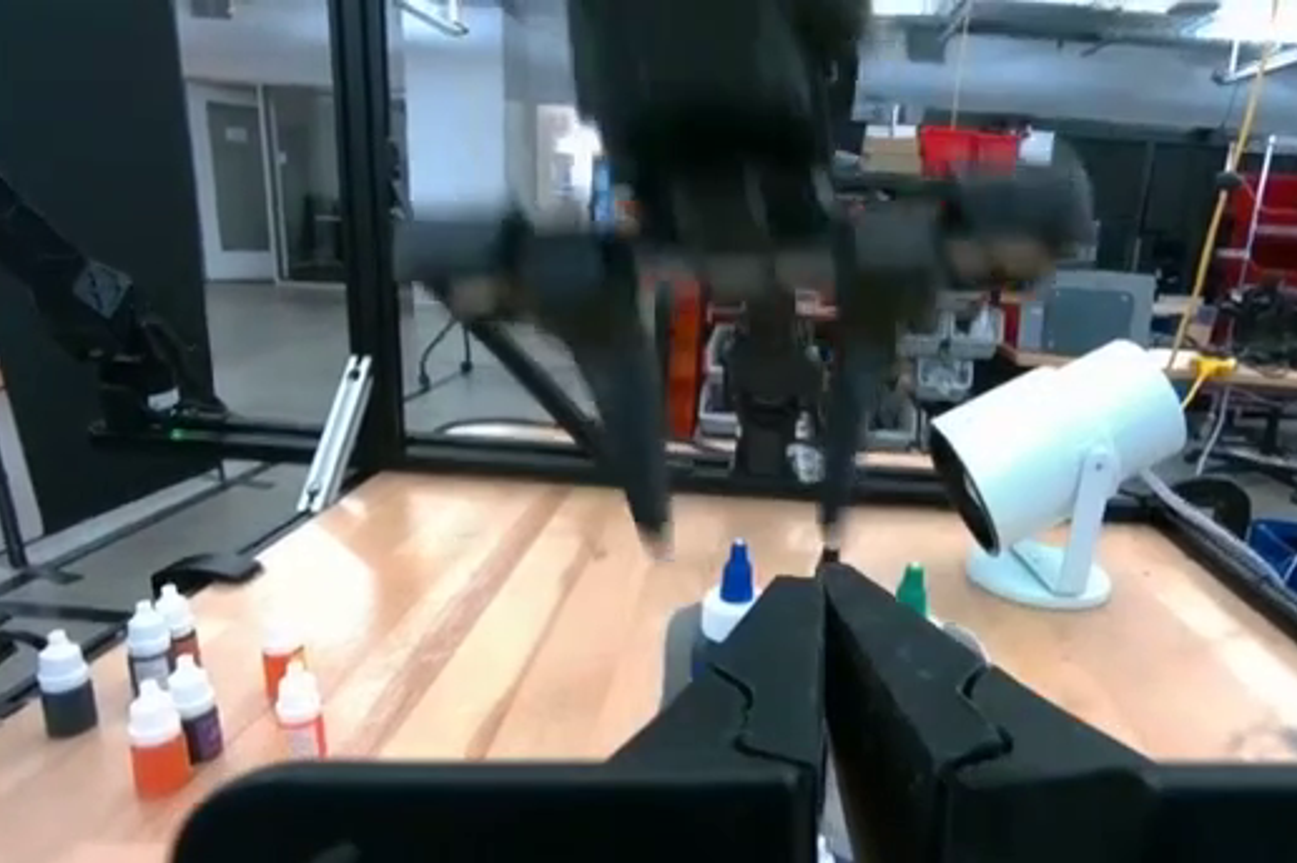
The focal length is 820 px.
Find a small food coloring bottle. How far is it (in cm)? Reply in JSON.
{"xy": [63, 668], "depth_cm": 37.0}
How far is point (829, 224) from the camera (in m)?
0.221
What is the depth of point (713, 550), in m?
0.638
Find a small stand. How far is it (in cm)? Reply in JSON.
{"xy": [1049, 578], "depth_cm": 58.2}
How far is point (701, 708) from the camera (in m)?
0.066
